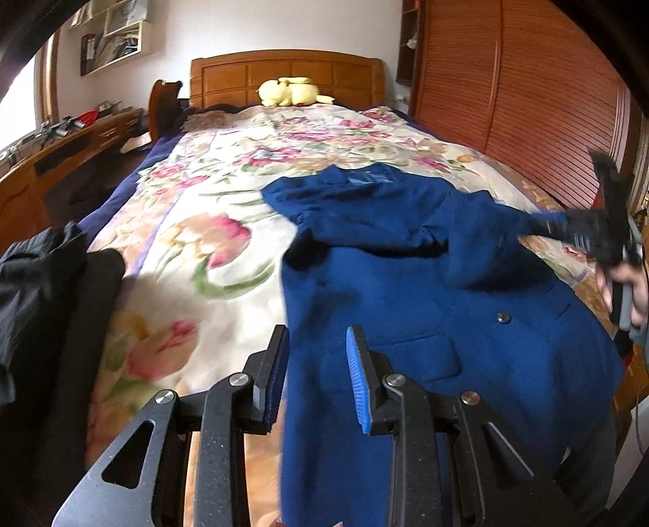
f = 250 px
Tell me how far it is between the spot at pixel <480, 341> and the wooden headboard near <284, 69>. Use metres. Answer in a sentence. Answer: The segment joining the spot at pixel <480, 341> and the wooden headboard near <284, 69> has a length of 1.855 metres.
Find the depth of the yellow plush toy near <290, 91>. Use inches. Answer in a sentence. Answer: Measured from the camera, the yellow plush toy near <290, 91> is 47.9 inches away.
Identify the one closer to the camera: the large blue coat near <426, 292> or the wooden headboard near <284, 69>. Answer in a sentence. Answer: Of the wooden headboard near <284, 69> and the large blue coat near <426, 292>, the one nearer the lens is the large blue coat.
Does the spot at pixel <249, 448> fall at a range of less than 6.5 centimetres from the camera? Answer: Nope.
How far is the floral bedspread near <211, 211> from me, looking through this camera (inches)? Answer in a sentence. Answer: Along the camera's viewing axis, the floral bedspread near <211, 211> is 16.0 inches out.
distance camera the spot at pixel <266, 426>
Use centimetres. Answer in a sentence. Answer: Relative to the camera, the spot at pixel <266, 426> sits at a depth of 6.4 centimetres.
